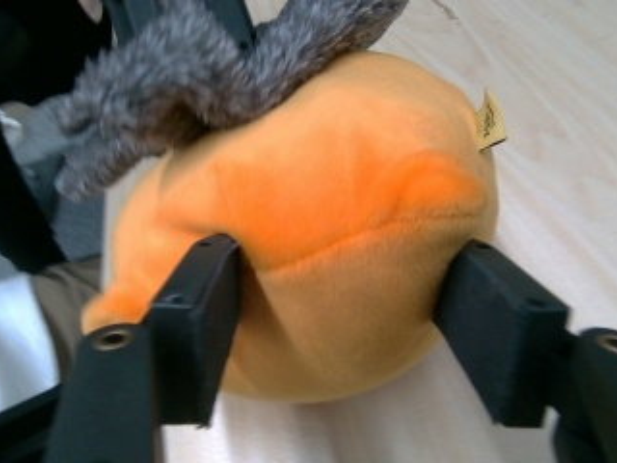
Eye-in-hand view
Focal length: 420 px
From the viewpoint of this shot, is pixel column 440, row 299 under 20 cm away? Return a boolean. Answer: True
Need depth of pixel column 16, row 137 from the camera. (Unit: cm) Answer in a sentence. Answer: The distance between the lens and pixel column 16, row 137 is 140.9 cm.
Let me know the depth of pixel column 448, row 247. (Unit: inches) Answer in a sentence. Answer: Pixel column 448, row 247 sits 3.5 in from the camera.
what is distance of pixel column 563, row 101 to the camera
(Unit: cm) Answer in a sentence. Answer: Pixel column 563, row 101 has a depth from the camera of 24.5 cm.
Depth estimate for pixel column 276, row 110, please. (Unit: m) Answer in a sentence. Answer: The range from the camera to pixel column 276, row 110 is 0.110 m.
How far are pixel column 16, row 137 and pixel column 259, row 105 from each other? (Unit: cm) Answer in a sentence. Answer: The segment joining pixel column 16, row 137 and pixel column 259, row 105 has a length of 166.1 cm.
